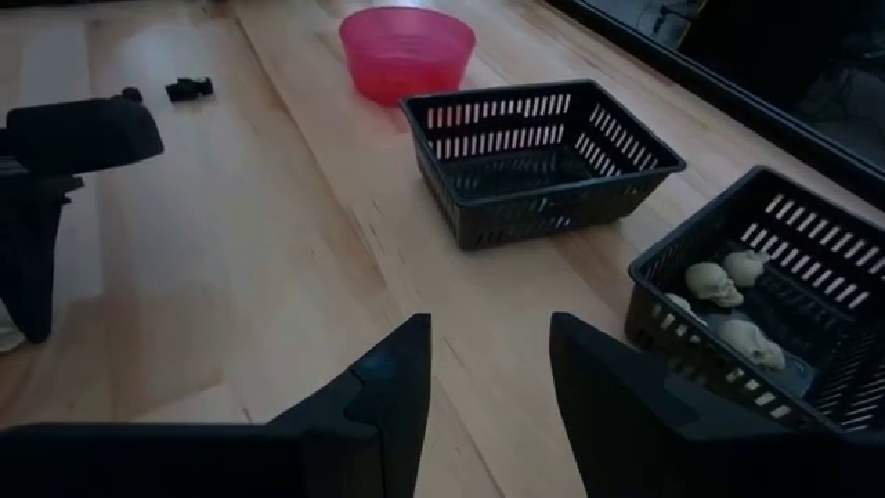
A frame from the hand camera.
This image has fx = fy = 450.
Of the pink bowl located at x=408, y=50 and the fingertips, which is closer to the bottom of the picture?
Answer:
The fingertips are closer to the bottom edge than the pink bowl located at x=408, y=50.
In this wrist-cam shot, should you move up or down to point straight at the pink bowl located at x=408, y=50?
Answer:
Nudge it up.
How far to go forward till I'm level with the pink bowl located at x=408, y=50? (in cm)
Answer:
38.2 cm forward.
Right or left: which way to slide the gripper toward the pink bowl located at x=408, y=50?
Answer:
My answer: left.
